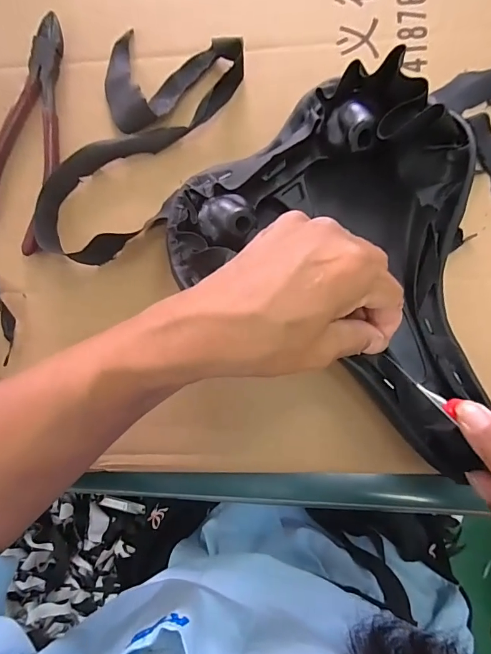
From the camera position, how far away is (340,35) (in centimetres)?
30.2

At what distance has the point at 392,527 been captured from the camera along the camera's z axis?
0.41 meters

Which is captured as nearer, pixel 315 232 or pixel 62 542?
pixel 315 232

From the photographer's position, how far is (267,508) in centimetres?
41.0

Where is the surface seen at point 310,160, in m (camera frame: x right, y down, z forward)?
(0.037, -0.097, 0.247)

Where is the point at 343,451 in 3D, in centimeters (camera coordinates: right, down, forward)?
(6.7, 8.8, 27.3)

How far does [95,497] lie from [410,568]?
0.83 meters

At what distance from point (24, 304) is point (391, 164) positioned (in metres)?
0.26

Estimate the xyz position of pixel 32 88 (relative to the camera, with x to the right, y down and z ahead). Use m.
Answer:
(-0.156, -0.171, 0.293)

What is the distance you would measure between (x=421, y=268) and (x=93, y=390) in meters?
0.19

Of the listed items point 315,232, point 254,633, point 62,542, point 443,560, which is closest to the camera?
point 315,232

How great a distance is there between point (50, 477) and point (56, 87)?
0.28 meters

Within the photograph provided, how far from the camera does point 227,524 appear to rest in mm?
382

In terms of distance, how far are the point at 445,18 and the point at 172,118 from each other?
0.20 meters

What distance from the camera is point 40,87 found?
0.961 feet

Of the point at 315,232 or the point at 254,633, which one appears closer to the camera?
the point at 315,232

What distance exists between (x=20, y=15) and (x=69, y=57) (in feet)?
0.18

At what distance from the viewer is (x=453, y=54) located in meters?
0.30

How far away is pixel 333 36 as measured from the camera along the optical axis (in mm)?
302

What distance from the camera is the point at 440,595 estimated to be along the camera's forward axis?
376mm

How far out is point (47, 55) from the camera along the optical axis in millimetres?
293

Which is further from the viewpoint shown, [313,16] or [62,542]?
[62,542]

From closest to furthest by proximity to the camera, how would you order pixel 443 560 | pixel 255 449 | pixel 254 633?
pixel 254 633, pixel 255 449, pixel 443 560
